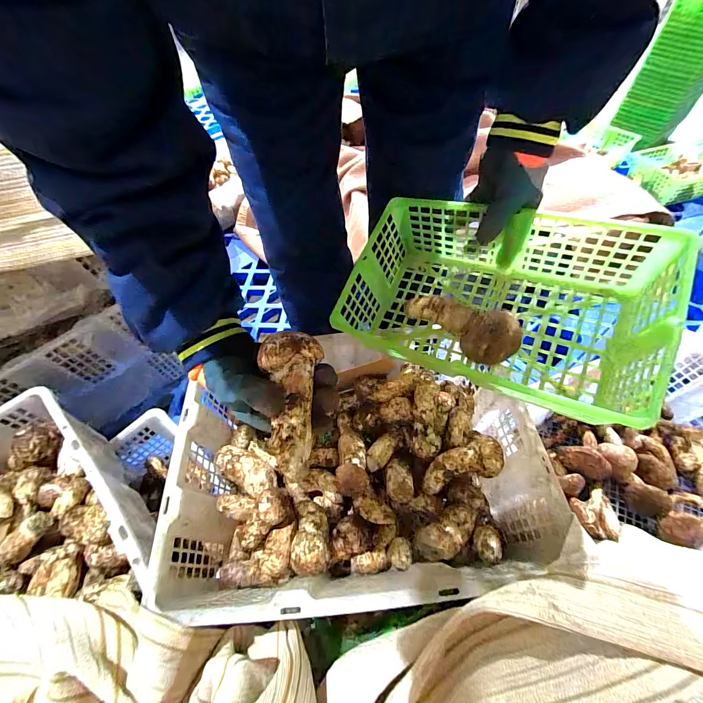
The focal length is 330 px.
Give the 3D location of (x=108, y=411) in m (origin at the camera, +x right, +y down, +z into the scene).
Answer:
(-0.557, 0.137, 0.748)

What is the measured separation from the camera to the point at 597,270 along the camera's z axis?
0.41 metres

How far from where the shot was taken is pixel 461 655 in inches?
12.87

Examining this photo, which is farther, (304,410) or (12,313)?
(12,313)

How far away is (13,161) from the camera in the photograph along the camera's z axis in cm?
39.8

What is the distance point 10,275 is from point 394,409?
25.30 inches

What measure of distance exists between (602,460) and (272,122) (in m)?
0.77

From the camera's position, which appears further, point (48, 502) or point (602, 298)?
point (48, 502)

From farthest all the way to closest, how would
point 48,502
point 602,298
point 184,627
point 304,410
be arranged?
point 48,502
point 602,298
point 184,627
point 304,410

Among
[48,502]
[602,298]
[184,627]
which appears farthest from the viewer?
[48,502]

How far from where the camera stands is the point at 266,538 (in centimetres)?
44.9

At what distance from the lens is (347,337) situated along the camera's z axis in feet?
1.76

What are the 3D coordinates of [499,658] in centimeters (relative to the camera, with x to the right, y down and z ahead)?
(13.7, 28.3, 30.0)

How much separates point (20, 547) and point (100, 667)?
0.794 ft

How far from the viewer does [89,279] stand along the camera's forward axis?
0.58 m

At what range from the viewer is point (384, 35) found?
1.043 feet

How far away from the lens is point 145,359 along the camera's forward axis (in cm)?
77.0

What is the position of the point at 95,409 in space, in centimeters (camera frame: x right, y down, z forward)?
(-57.1, 12.9, 72.7)

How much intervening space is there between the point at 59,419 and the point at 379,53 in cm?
63.3

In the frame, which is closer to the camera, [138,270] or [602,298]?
[138,270]

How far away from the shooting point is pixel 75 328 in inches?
22.78

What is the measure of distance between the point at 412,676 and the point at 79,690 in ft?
0.99

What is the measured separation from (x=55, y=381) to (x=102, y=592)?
1.348ft
